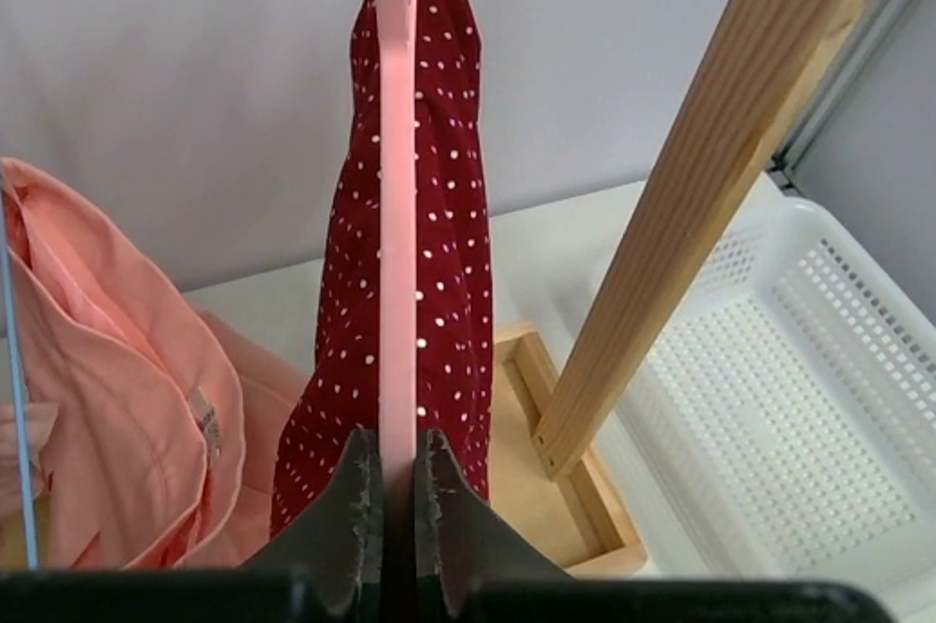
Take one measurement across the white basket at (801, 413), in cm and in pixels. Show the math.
Physical span ~ 28.1 cm
Edges: (695, 544), (935, 329)
Apparent span = sqrt((935 - 695)**2 + (544 - 329)**2) = 322 px
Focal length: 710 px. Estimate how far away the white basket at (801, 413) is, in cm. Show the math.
Distance = focal length * physical span / apparent span = 710 * 28.1 / 322 = 62.0 cm
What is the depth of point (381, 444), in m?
0.128
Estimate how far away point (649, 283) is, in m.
0.390
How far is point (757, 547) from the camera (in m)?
0.516
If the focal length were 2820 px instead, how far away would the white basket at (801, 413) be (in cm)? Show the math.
Distance = focal length * physical span / apparent span = 2820 * 28.1 / 322 = 246.1 cm
